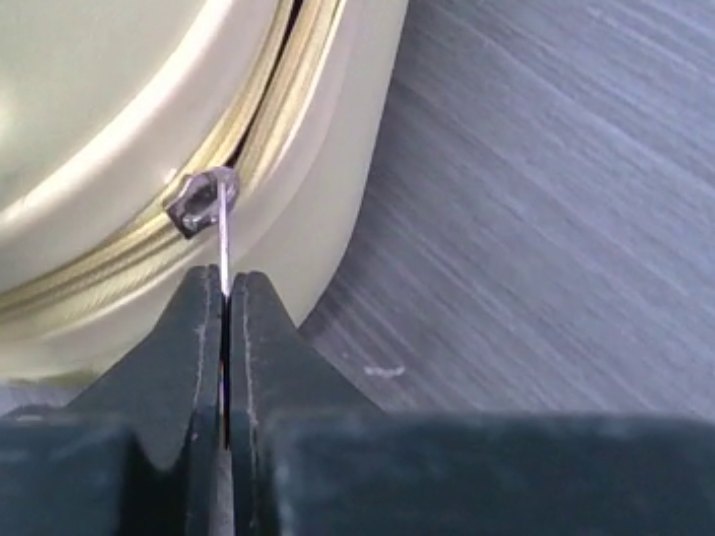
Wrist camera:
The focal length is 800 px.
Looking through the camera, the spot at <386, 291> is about 25.9 centimeters away.
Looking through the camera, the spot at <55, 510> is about 3.2 centimeters away.
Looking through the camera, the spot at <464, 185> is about 26.8 centimeters away.
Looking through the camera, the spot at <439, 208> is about 26.7 centimeters away.
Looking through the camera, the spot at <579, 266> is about 25.0 centimeters away.
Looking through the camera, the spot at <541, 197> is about 26.1 centimeters away.
